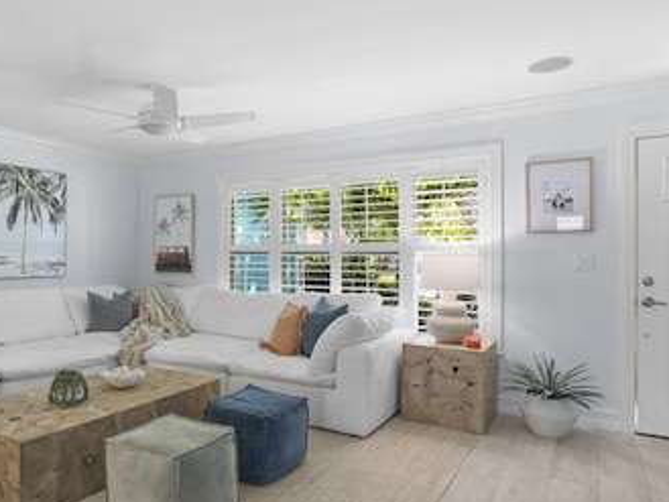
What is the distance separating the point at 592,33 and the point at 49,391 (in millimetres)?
3411

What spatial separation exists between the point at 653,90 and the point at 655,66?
0.35m

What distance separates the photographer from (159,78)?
319 centimetres

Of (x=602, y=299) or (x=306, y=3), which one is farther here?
(x=602, y=299)

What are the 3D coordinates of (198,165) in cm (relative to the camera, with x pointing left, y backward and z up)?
(148, -543, 90)

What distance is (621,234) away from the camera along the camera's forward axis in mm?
3683

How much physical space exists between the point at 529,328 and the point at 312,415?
1.72 metres

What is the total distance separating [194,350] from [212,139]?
205 cm

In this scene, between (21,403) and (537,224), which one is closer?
(21,403)

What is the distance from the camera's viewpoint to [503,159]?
4078mm

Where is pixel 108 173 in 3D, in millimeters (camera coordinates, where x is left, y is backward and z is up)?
(2469, -5434, 835)

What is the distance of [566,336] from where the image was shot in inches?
151

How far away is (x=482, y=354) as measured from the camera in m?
3.55

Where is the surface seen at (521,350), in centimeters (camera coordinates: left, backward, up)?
(-135, -397, -74)

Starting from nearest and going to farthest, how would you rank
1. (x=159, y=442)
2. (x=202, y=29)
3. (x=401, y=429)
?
1. (x=159, y=442)
2. (x=202, y=29)
3. (x=401, y=429)

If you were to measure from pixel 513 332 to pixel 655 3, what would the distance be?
7.43 ft

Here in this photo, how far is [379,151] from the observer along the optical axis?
454 centimetres

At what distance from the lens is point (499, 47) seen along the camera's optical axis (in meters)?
2.98

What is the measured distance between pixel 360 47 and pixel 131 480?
244 cm

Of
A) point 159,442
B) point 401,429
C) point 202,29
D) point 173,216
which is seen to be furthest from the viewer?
point 173,216

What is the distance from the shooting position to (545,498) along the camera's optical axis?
104 inches

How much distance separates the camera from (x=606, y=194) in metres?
3.76
